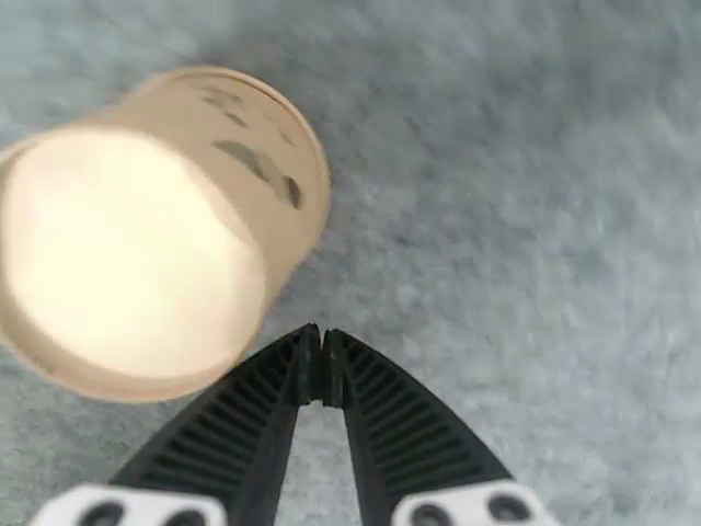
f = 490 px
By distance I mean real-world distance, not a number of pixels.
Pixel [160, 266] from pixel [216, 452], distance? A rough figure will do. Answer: The 3D distance between pixel [160, 266] and pixel [216, 452] comes to 0.04 m.
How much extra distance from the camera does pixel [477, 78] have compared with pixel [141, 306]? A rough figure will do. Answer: The depth of pixel [477, 78] exceeds that of pixel [141, 306] by 0.07 m.
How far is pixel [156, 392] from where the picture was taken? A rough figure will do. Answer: In this image, the depth of pixel [156, 392] is roughly 0.11 m.
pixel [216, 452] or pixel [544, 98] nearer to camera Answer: Measured from the camera, the closer of pixel [216, 452] and pixel [544, 98] is pixel [216, 452].
